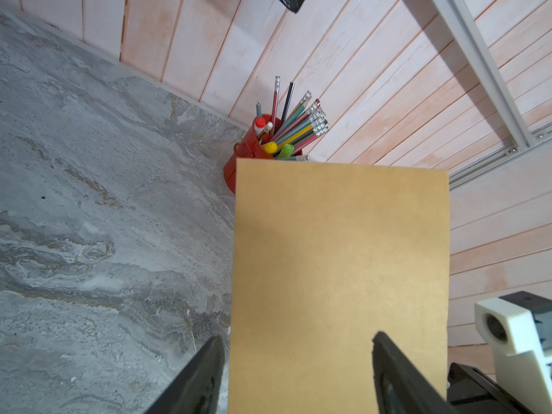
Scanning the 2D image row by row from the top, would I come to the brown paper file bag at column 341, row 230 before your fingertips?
Yes
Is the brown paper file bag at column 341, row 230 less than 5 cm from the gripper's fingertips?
No
